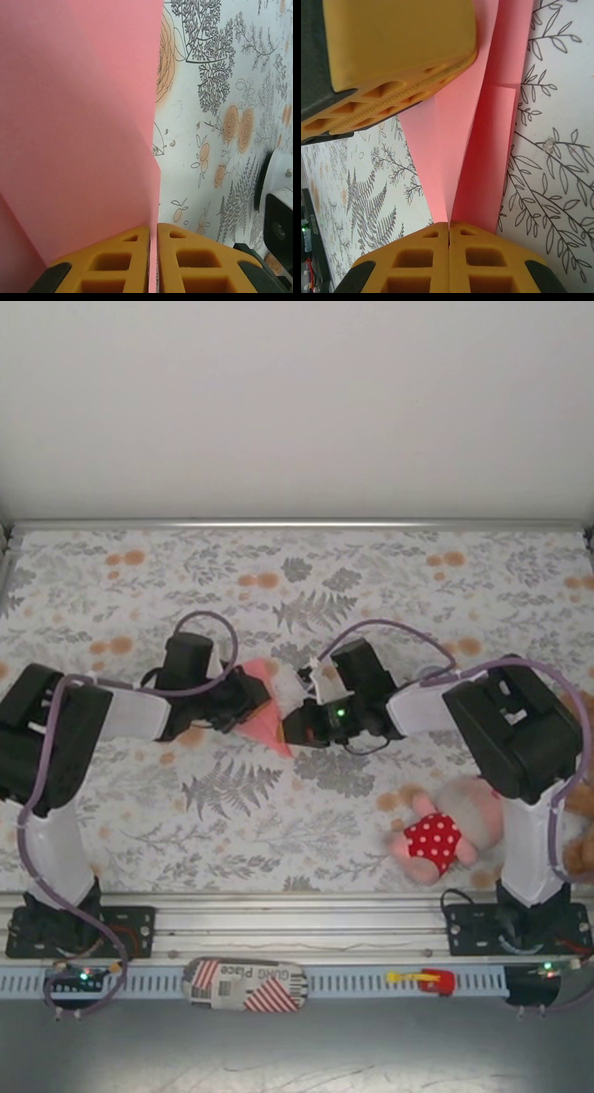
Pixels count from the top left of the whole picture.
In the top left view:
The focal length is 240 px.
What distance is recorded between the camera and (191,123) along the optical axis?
5.14 inches

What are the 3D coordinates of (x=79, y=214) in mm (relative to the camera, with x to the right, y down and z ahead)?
(-20, 20, 71)

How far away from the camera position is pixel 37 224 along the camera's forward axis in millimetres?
63

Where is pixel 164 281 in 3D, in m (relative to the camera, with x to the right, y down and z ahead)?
(0.004, 0.031, 0.056)

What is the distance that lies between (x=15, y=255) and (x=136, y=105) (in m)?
0.057

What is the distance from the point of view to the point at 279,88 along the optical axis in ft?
0.932

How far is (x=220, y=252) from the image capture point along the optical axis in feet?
0.224

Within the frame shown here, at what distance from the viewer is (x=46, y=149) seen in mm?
61

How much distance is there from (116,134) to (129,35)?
1.25 inches

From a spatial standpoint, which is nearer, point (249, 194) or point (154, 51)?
point (154, 51)

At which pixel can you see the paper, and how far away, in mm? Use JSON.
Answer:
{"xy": [60, 122], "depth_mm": 63}

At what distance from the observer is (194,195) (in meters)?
0.150

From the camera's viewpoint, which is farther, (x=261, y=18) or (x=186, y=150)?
(x=261, y=18)

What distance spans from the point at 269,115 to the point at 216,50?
0.168 metres

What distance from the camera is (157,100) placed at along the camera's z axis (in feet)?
0.336

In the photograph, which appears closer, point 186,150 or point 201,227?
point 186,150

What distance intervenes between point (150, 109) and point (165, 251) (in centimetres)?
5.0

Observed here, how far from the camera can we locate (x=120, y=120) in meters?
0.076
